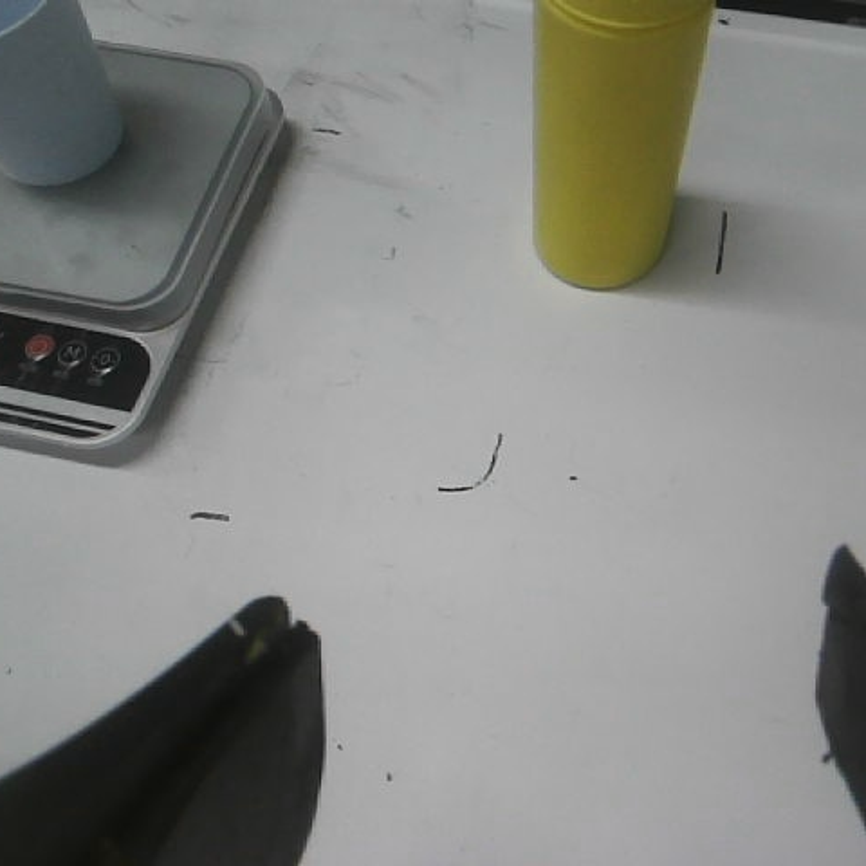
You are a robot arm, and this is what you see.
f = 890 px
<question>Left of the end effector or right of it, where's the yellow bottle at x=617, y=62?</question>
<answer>right</answer>
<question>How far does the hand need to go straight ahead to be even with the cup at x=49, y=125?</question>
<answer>0.274 m</answer>
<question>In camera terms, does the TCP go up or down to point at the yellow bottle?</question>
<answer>up</answer>
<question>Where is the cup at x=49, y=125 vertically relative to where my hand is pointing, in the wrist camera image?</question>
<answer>0.053 m up</answer>
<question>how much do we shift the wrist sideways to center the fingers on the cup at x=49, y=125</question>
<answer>0.202 m to the left</answer>
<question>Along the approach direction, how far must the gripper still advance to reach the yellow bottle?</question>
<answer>0.224 m</answer>
